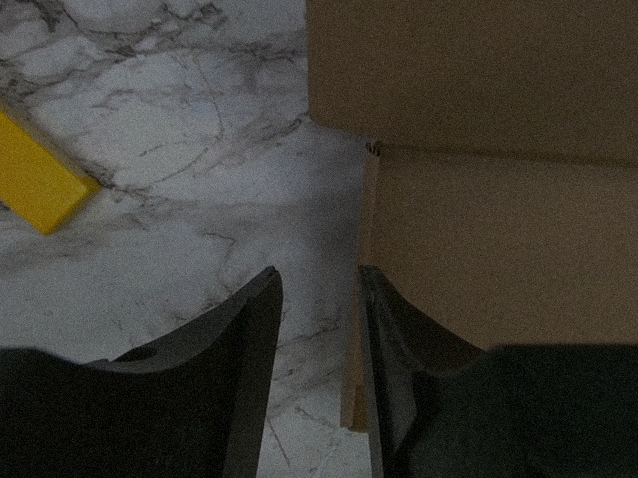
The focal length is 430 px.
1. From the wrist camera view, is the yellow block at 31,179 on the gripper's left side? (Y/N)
Y
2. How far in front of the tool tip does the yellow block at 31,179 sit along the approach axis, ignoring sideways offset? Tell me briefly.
0.048 meters or so.
